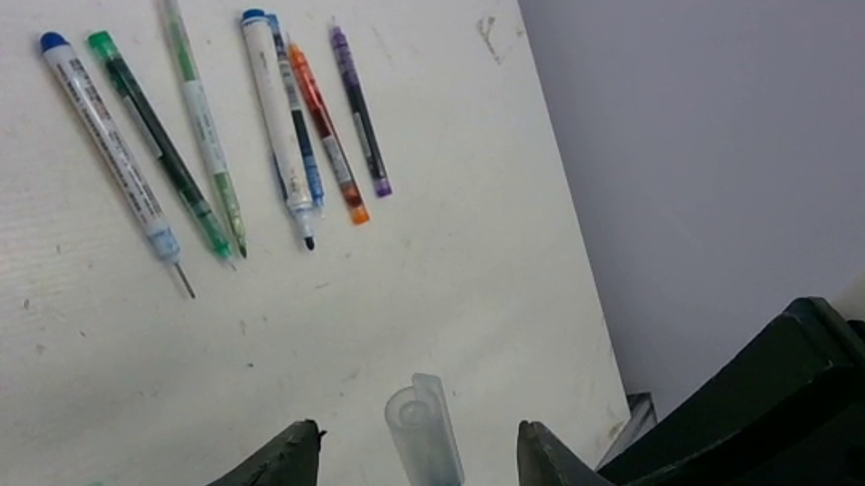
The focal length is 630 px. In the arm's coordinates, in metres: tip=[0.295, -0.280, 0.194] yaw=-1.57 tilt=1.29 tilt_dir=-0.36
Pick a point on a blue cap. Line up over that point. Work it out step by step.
Blue cap: pixel (52, 39)
Where the gripper would land: (86, 457)
Offset right in the image: about -0.045 m
Offset up in the image: about 0.171 m
Image right, in the arm's axes = (cos(yaw), sin(yaw)) = (cos(-1.57), sin(-1.57)) = (0.001, -1.000)
Image up, in the arm's axes = (-sin(yaw), cos(yaw)) = (1.000, 0.001)
Move = offset right * image right + offset up * image up = -0.045 * (0.001, -1.000) + 0.171 * (1.000, 0.001) = (0.171, 0.045) m
Goal = tip + move = (0.295, -0.280) + (0.171, 0.045) = (0.466, -0.235) m
Length of the move = sqrt(0.171^2 + 0.045^2) = 0.177 m
Lined up before the move (within 0.02 m)? 0.177 >= 0.02, so no
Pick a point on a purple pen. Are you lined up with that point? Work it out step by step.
Purple pen: pixel (351, 86)
Where the gripper would land: (86, 457)
Offset right in the image: about 0.125 m
Offset up in the image: about 0.250 m
Image right, in the arm's axes = (cos(yaw), sin(yaw)) = (cos(-1.57), sin(-1.57)) = (0.001, -1.000)
Image up, in the arm's axes = (-sin(yaw), cos(yaw)) = (1.000, 0.001)
Move = offset right * image right + offset up * image up = 0.125 * (0.001, -1.000) + 0.250 * (1.000, 0.001) = (0.250, -0.125) m
Goal = tip + move = (0.295, -0.280) + (0.250, -0.125) = (0.545, -0.405) m
Length of the move = sqrt(0.250^2 + (-0.125)^2) = 0.280 m
Lined up (within 0.02 m)? 0.280 >= 0.02, so no
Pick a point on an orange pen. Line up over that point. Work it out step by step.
Orange pen: pixel (310, 87)
Where the gripper would land: (86, 457)
Offset right in the image: about 0.090 m
Offset up in the image: about 0.227 m
Image right, in the arm's axes = (cos(yaw), sin(yaw)) = (cos(-1.57), sin(-1.57)) = (0.001, -1.000)
Image up, in the arm's axes = (-sin(yaw), cos(yaw)) = (1.000, 0.001)
Move = offset right * image right + offset up * image up = 0.090 * (0.001, -1.000) + 0.227 * (1.000, 0.001) = (0.227, -0.090) m
Goal = tip + move = (0.295, -0.280) + (0.227, -0.090) = (0.522, -0.370) m
Length of the move = sqrt(0.227^2 + (-0.090)^2) = 0.244 m
Lined up before the move (within 0.02 m)? 0.244 >= 0.02, so no
